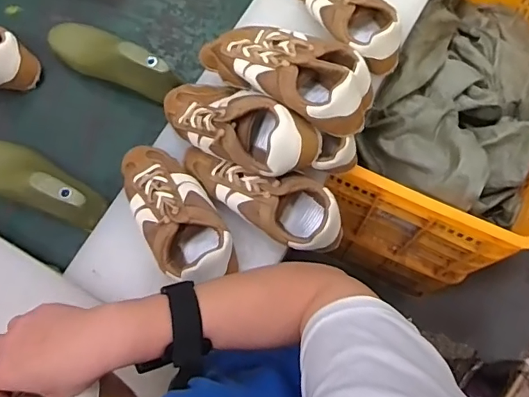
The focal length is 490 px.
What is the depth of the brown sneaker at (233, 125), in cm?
64.7
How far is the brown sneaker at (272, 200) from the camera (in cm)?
64.2
